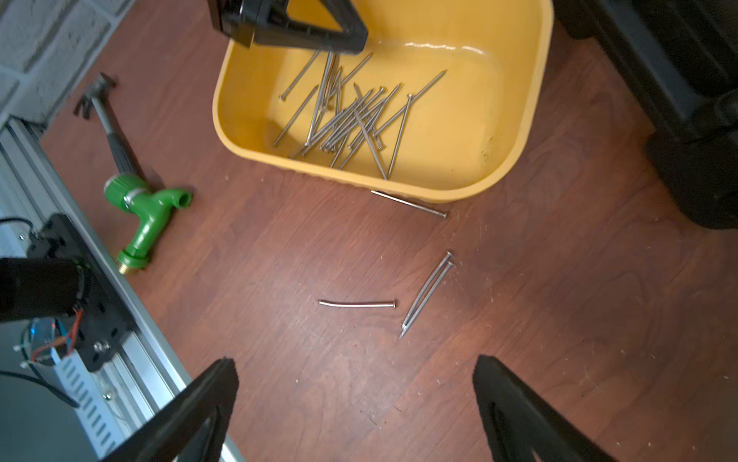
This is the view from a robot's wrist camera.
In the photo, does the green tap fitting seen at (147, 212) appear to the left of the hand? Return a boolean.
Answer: true
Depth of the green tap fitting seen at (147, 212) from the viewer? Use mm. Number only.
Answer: 285
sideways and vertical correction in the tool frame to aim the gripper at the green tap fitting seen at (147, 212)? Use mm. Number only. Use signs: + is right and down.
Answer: (-233, 27)
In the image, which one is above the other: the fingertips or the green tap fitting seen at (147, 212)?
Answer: the green tap fitting seen at (147, 212)
